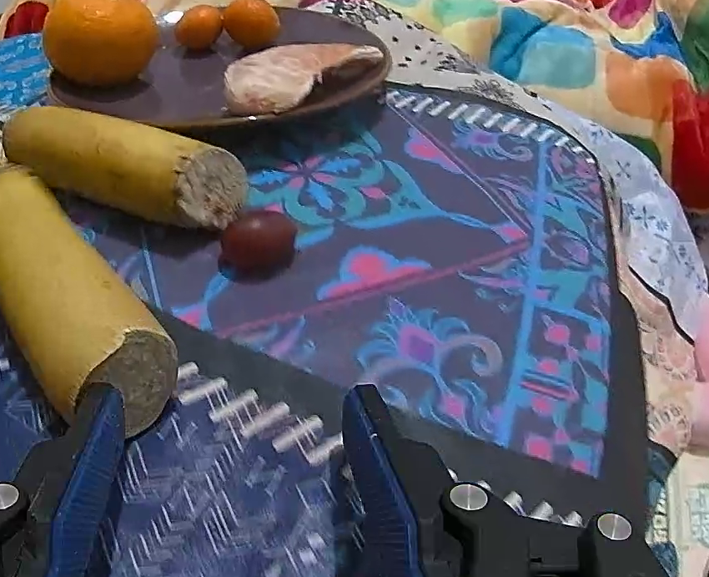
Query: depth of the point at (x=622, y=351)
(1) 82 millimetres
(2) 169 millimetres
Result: (2) 169 millimetres
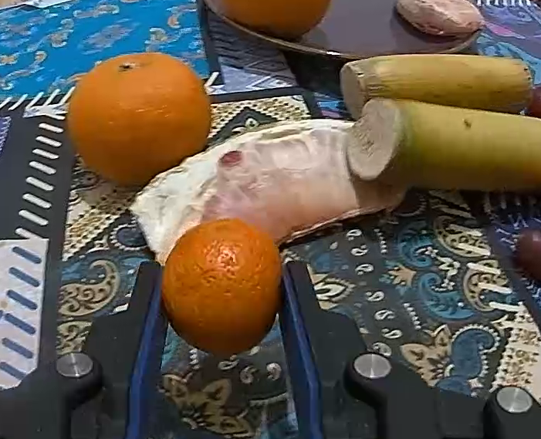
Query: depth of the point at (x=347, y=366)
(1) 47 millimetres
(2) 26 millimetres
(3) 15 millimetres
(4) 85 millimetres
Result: (4) 85 millimetres
